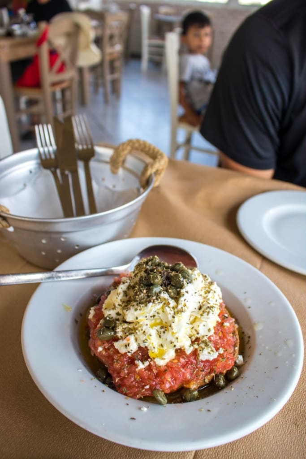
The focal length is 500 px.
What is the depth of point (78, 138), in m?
0.592
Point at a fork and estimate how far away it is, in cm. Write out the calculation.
Location: (84, 153)
Edge pixels: (79, 114), (94, 213)
Size in pixels = √((94 - 79)² + (213 - 114)²) = 100 px
Physical size ≈ 11.9 cm
Depth = focal length × physical size / size in pixels = 500 × 11.9 / 100 = 59.5 cm
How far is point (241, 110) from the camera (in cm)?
74.2
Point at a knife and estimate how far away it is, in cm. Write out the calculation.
Location: (62, 170)
Edge pixels: (56, 117), (69, 216)
Size in pixels = √((69 - 56)² + (216 - 117)²) = 100 px
Physical size ≈ 11.8 cm
Depth = focal length × physical size / size in pixels = 500 × 11.8 / 100 = 59.0 cm
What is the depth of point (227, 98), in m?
0.750
